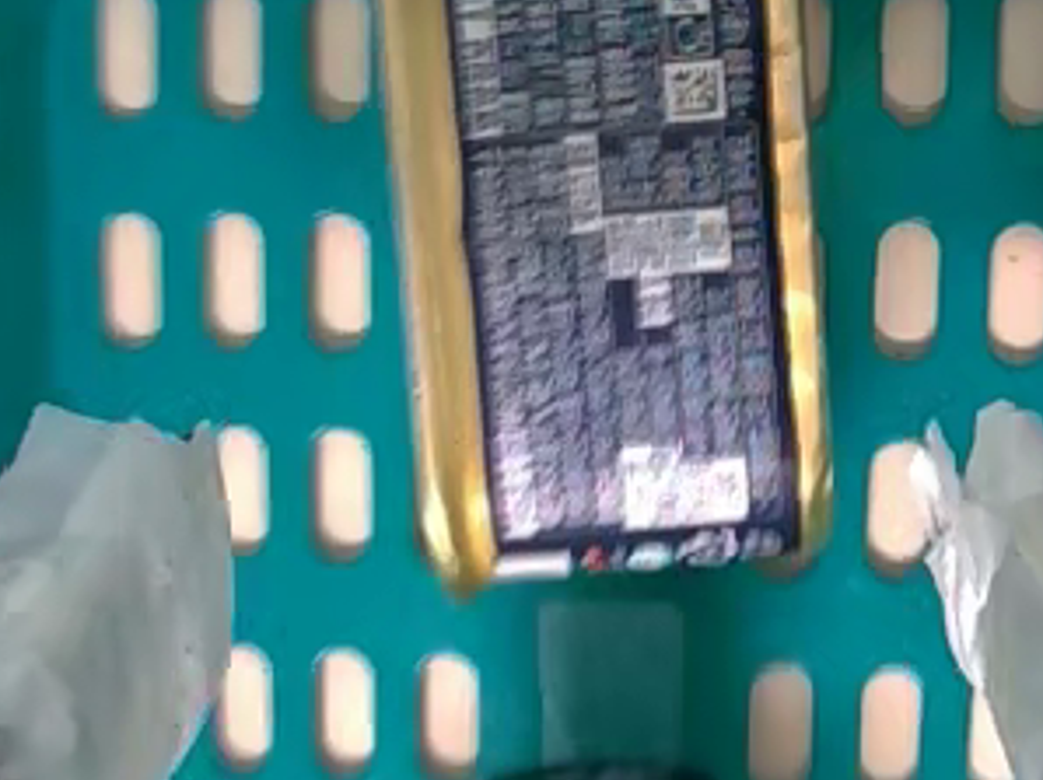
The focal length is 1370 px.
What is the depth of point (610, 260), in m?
0.174
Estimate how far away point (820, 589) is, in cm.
22.0
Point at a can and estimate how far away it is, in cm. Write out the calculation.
Position in the image: (631, 201)
Edge pixels: (400, 215), (805, 186)
Apparent size = sqrt((805 - 400)**2 + (215 - 186)**2) = 406 px
True size ~ 5.2 cm
Depth = focal length * true size / apparent size = 1370 * 5.2 / 406 = 17.5 cm
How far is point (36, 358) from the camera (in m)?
0.218
